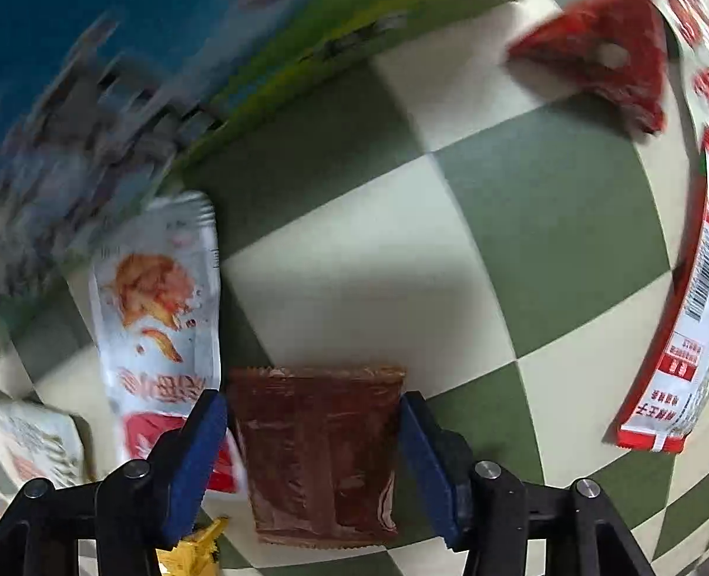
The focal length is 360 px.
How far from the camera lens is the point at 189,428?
0.086 m

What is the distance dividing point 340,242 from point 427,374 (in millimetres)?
55

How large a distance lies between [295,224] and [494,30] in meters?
0.105

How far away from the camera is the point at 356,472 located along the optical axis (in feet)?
0.387

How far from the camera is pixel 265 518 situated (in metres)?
0.119

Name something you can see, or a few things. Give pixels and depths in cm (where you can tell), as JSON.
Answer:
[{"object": "brown packet", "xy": [322, 450], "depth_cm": 11.7}, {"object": "white-and-red sachet", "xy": [158, 329]}, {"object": "checked tablecloth", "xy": [518, 234], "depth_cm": 11.2}]

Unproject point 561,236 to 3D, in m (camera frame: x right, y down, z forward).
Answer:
(0.072, -0.018, 0.109)

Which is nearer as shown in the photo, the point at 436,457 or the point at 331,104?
the point at 436,457

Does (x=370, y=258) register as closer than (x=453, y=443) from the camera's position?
No

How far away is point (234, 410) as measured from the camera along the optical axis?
0.116 m

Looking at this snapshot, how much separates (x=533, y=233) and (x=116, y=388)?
17.4 centimetres

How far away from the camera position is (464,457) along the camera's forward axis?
8.0 centimetres

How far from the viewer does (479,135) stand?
0.354 feet

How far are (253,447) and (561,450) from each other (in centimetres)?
12.6

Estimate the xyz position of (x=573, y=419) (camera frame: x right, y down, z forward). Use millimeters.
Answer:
(91, 51, 122)

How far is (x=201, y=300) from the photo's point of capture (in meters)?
0.120

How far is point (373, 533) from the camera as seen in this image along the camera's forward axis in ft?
0.394

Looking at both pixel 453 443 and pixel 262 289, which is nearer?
pixel 453 443
